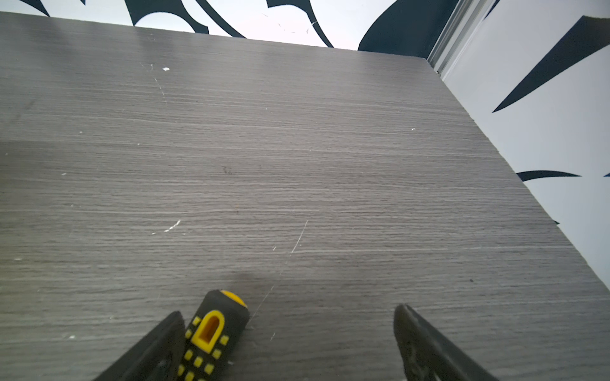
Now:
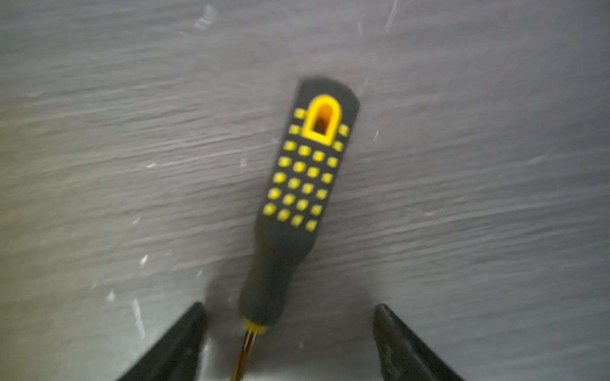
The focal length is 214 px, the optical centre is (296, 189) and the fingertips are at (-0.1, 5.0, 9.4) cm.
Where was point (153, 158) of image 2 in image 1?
[78, 330]
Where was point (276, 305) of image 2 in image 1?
out of view
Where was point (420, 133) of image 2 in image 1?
[309, 340]
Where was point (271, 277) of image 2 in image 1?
out of view
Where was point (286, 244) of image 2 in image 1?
out of view
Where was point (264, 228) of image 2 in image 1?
out of view
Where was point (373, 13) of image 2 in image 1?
[284, 242]
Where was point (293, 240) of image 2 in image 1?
out of view
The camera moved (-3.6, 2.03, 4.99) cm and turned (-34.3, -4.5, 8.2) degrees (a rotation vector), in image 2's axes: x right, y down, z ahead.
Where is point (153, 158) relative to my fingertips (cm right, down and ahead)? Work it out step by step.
Match in image 1: (78, 330)
Lens distortion: small, but non-square pixels can throw off triangulation
Depth ≈ 10.2 cm
Right of the camera = (x - centre x) × depth / focal length = (153 - 296) × 10.2 / 214 = -6.8 cm
Down from the camera = (y - centre y) × depth / focal length = (158 - 189) × 10.2 / 214 = -1.5 cm
Offset = (right, down, depth) - fingertips = (-6.8, -1.5, 10.2) - (-0.1, 5.0, 9.4) = (-6.7, -6.5, 0.8) cm
Is that point where the fingertips would close? no
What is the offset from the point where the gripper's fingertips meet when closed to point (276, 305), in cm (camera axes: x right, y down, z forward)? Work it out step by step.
Match in image 1: out of view, so can't triangulate
Depth ≈ 9.2 cm
Right of the camera ≈ -0.8 cm
Down from the camera ≈ 4.7 cm
Offset = (right, down, depth) - fingertips = (-0.8, 4.7, 9.2) - (-0.1, 5.0, 9.4) = (-0.7, -0.3, -0.2) cm
Is that point where the fingertips would close? yes
